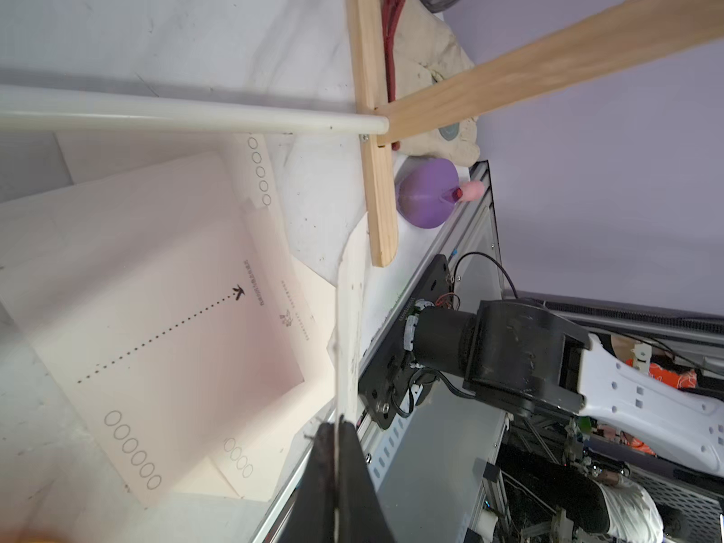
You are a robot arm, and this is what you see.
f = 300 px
the point at <59, 331> vs the point at <680, 88> nearer: point at <59, 331>
camera-nearest of the point at <99, 35> and the point at <318, 354>: point at <99, 35>
closest to lens, the point at <325, 433> or the point at <270, 492>: point at <325, 433>
the point at <209, 72> depth from viewpoint (millimeters): 156
